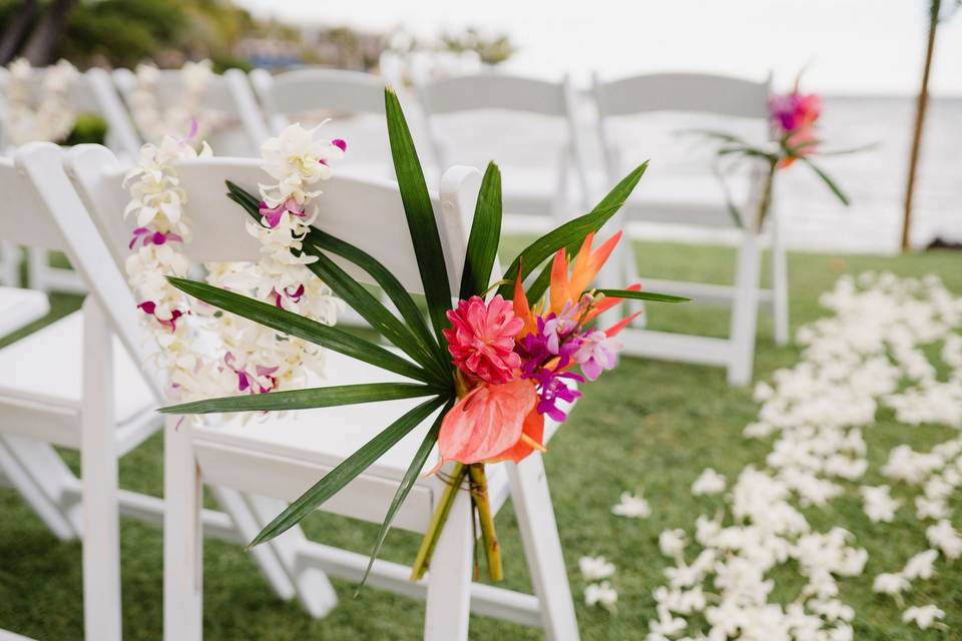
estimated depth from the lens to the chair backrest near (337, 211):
40 in
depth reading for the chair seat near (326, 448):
49 in
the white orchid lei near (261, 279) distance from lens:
40 in
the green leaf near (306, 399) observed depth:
39 in
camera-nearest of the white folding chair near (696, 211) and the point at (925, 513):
the point at (925, 513)
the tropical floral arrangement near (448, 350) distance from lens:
41 in
